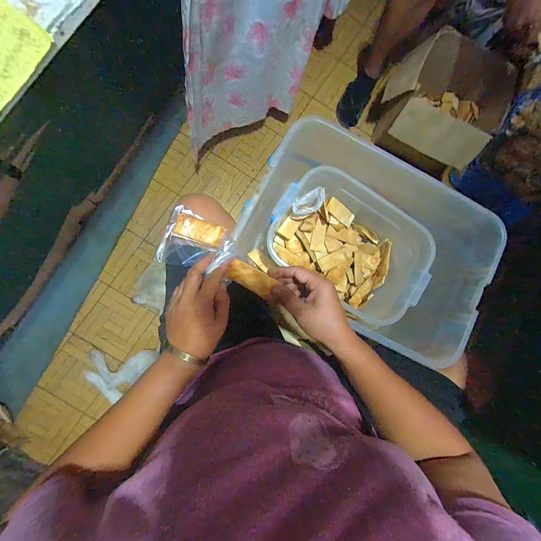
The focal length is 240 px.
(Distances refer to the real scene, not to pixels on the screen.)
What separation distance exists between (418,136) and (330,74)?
1.557ft

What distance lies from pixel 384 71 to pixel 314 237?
0.819m

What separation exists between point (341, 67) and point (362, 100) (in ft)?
0.570

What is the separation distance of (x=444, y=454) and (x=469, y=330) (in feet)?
0.853

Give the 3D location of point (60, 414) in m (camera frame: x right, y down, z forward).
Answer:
(-0.772, 0.528, 0.893)

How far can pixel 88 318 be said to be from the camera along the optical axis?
0.906 metres

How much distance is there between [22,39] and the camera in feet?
0.976

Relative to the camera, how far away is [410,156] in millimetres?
904

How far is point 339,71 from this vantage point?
103.3 centimetres

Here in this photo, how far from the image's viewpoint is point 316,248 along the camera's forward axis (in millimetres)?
620

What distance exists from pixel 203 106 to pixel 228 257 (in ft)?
1.961

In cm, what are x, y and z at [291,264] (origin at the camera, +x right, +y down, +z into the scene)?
(5.2, -1.5, 59.3)

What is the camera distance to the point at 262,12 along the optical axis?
57.0 centimetres

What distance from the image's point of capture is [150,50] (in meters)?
0.781

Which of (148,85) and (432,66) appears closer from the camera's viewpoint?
(148,85)

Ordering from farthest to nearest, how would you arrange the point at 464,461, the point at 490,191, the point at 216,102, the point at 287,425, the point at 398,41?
the point at 490,191, the point at 398,41, the point at 216,102, the point at 464,461, the point at 287,425

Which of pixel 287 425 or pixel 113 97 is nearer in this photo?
pixel 287 425

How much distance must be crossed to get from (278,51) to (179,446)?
0.917 m

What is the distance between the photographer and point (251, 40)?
2.043 ft

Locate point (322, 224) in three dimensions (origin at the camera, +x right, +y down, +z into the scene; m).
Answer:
(0.134, -0.119, 0.625)

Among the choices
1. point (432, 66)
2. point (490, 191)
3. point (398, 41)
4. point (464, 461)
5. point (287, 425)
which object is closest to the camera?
point (287, 425)

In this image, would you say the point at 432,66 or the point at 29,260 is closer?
the point at 29,260

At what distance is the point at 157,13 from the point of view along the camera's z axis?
74.1cm
